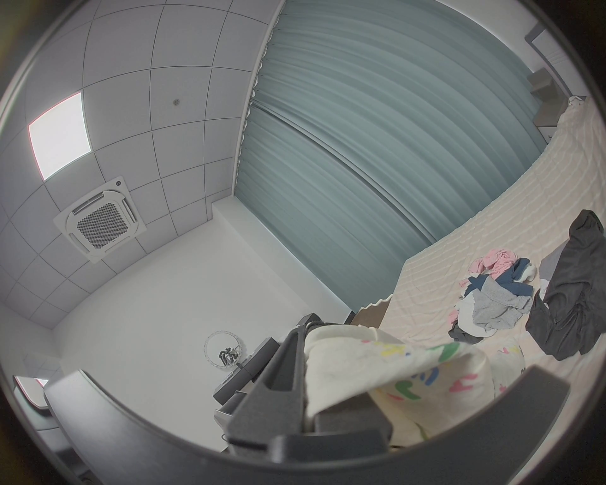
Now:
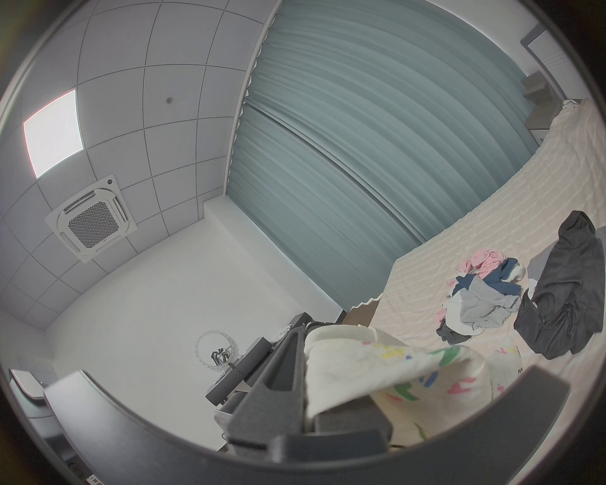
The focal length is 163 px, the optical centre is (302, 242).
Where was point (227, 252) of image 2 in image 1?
[235, 252]
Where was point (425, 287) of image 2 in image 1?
[436, 288]
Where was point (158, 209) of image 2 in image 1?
[167, 210]
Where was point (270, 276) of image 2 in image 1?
[278, 277]
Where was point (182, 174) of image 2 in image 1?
[190, 175]
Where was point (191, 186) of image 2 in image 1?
[199, 187]
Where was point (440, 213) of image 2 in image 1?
[450, 212]
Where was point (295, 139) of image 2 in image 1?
[303, 138]
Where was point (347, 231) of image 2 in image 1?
[356, 231]
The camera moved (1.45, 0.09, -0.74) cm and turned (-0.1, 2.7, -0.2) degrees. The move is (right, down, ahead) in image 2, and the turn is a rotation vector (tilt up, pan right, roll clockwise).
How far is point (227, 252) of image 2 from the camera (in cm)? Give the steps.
In image 1: (235, 252)
Lens distortion: small
With the camera's turn undone = (235, 252) rotated by (0.1, -2.7, 0.2) degrees = (226, 252)
Parallax in x = 226 - 227 = -1 px, too small to triangulate
Depth by eye: about 256.9 cm
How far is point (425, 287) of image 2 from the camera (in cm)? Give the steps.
In image 1: (436, 288)
Lens distortion: too large to triangulate
Depth by eye: about 75.9 cm
